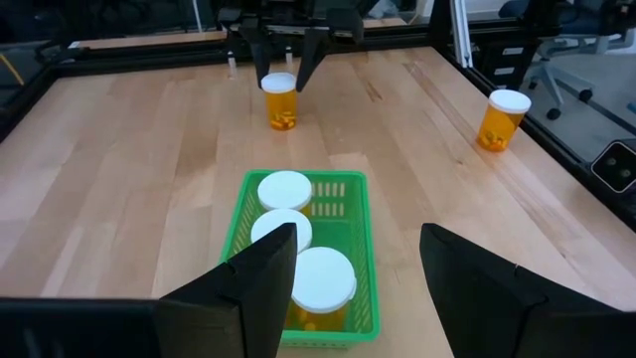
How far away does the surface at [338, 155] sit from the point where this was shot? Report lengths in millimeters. 411 millimeters
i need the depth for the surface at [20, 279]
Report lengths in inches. 11 inches
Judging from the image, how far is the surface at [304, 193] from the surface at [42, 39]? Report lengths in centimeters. 361 centimeters
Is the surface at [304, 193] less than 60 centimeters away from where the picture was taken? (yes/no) yes
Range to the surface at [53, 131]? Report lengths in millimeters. 451 millimeters
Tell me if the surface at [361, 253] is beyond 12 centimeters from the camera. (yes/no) yes
